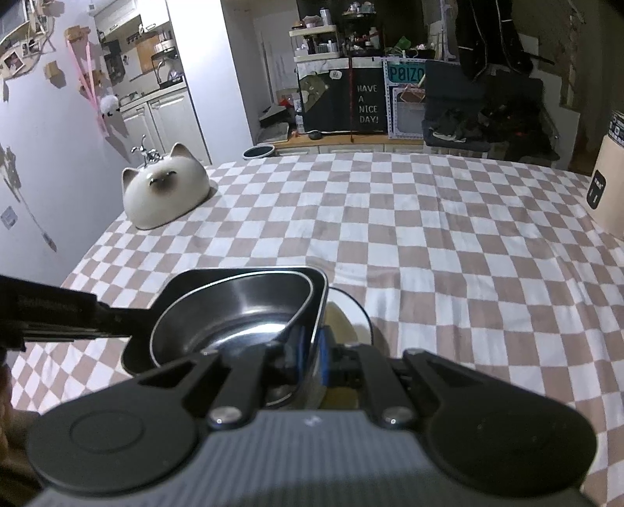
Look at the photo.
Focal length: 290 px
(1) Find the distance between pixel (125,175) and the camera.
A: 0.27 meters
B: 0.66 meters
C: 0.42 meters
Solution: C
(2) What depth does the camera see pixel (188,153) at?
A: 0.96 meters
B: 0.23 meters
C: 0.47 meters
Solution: C
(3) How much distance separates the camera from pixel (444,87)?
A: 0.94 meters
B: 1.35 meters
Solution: B
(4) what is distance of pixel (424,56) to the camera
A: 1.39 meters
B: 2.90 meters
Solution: A
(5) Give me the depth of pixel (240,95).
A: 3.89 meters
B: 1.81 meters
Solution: B
